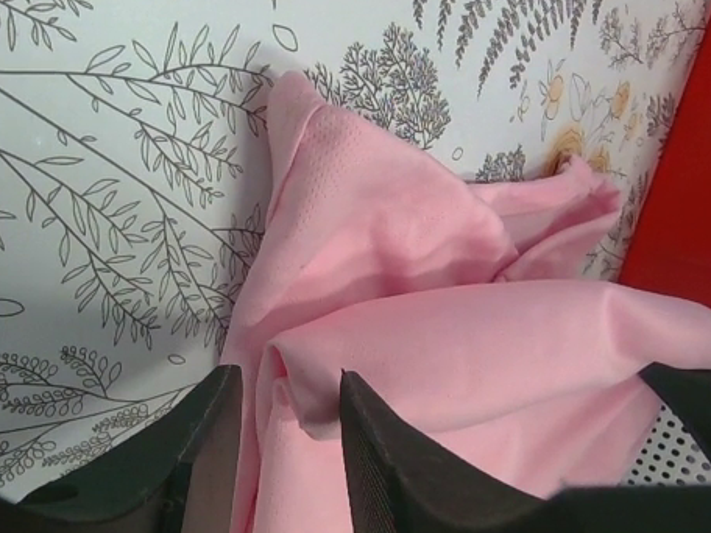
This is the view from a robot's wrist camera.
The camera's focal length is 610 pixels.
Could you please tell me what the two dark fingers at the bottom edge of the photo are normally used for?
They are normally used for gripping and picking up objects.
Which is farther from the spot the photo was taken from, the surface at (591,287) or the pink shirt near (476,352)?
surface at (591,287)
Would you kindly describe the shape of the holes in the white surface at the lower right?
The holes are small and round, like dots.
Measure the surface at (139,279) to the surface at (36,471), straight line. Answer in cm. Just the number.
5.0
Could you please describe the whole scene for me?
A crumpled piece of soft pink fabric lies on a white surface decorated with dark line drawings of leafy branches and a few yellowish flowers. Dark gripper fingers reach in from the bottom, and another dark tip touches the fabric at the right. A plain red area fills the upper right edge, and part of a white surface with dark holes shows at the lower right.
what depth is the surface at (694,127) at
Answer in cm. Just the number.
37.8
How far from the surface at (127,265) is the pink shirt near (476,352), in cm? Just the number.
10.7
